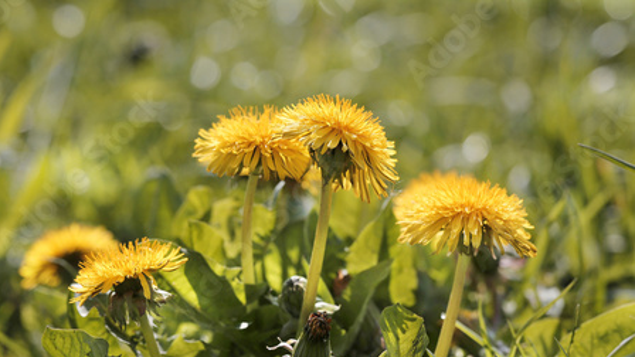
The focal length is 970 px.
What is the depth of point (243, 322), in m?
0.320
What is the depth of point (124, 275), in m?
0.280
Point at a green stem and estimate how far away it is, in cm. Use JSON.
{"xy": [442, 337], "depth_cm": 28.8}
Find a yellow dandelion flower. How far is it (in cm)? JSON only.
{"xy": [462, 214], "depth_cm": 27.8}
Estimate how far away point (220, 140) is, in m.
0.295
